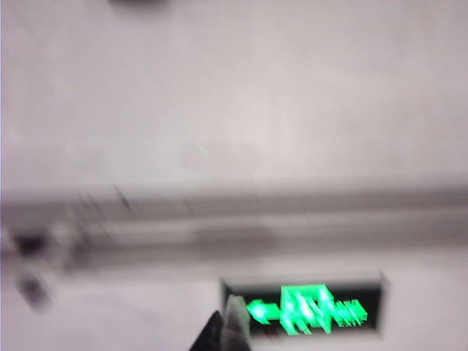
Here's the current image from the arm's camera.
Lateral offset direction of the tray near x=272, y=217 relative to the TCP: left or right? right
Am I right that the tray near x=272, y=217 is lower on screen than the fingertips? no
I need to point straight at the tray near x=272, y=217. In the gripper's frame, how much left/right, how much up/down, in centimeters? right: 2.6 cm / down: 15.3 cm
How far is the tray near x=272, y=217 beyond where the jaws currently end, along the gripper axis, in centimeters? roughly 25.2 cm
